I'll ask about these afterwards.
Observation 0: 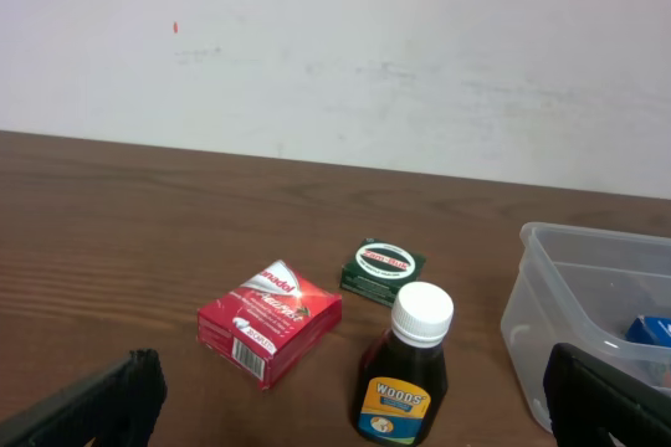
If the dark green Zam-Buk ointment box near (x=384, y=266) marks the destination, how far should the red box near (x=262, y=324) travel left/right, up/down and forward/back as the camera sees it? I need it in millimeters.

Right by 93 mm / up by 31 mm / forward by 91 mm.

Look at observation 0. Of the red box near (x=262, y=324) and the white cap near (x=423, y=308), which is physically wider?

The red box.

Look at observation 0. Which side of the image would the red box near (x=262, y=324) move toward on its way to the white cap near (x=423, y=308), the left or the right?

Right.

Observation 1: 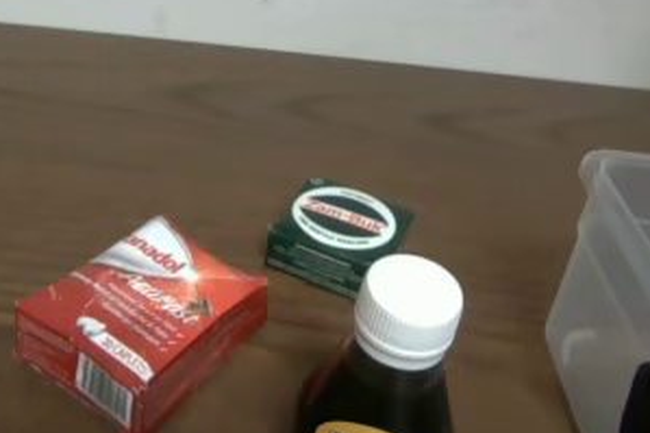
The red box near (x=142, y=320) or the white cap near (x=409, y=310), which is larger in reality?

The red box.

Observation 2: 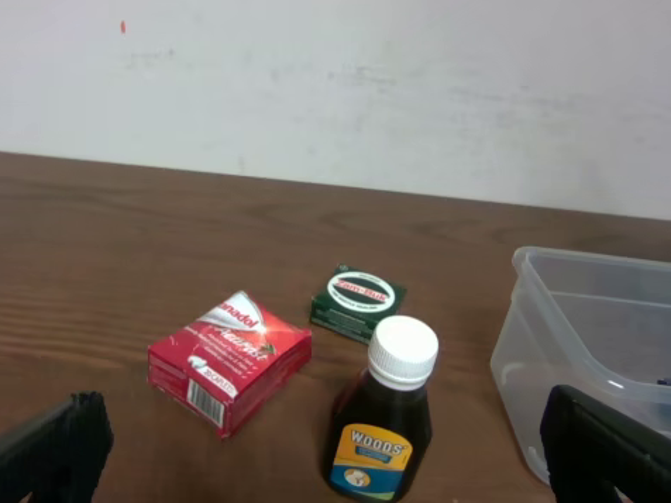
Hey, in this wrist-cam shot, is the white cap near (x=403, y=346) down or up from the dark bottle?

Up.

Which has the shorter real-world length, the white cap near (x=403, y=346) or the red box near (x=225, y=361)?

The white cap.

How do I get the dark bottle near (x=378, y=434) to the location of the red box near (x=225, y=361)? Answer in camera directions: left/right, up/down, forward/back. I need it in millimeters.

Left by 86 mm / up by 21 mm / forward by 61 mm.

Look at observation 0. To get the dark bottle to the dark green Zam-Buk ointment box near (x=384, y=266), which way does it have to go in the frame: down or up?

Up.

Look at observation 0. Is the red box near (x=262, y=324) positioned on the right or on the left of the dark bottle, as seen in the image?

Left.

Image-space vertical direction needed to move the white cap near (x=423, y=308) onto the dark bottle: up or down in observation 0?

Down.

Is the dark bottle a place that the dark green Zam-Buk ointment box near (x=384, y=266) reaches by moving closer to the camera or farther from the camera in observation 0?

Closer.

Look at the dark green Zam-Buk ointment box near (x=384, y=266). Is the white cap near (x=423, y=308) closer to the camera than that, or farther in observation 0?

Closer.

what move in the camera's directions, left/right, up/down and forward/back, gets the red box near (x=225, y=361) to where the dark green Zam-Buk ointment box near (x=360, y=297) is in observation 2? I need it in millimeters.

Right by 92 mm / up by 30 mm / forward by 90 mm.

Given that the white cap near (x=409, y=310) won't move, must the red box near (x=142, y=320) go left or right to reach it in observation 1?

Right.

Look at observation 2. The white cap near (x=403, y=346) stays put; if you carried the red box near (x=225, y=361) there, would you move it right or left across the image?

Right.

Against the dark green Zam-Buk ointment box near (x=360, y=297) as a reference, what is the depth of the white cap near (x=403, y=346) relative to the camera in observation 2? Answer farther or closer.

Closer.

